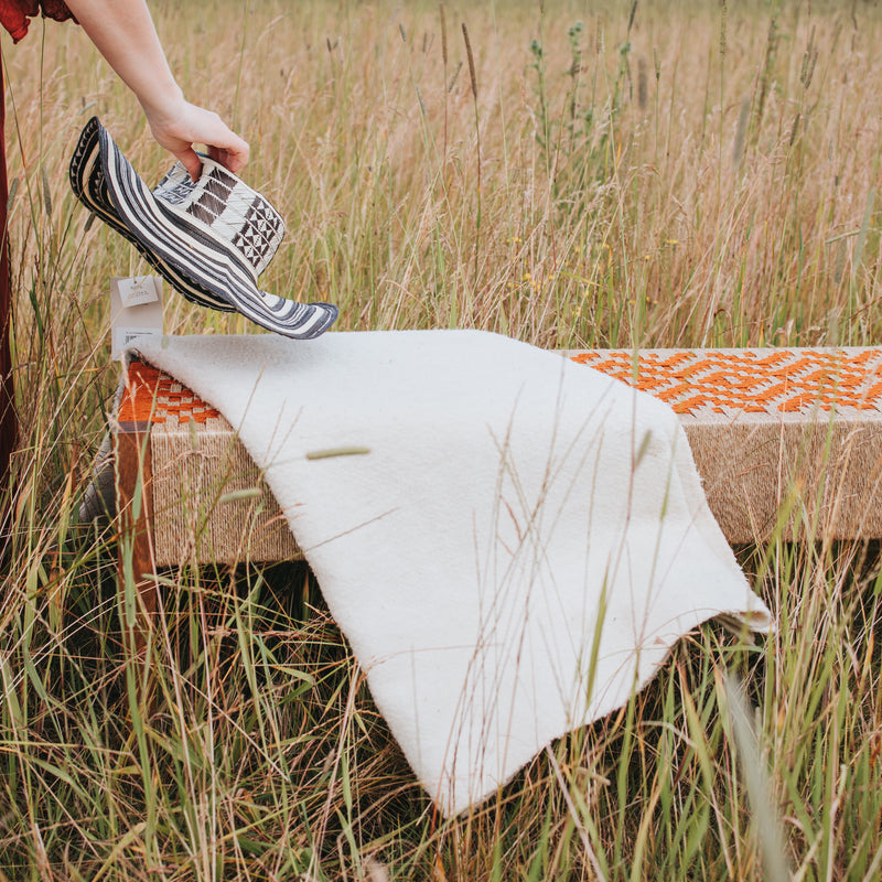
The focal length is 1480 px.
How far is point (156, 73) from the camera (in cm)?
181.3
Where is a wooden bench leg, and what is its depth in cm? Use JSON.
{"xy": [136, 526], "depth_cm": 166.2}
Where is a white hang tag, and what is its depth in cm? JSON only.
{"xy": [133, 310], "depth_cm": 204.9}
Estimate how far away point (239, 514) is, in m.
1.806
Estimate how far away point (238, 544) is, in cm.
181.8
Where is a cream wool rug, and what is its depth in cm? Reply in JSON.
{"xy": [475, 529], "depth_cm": 178.1}
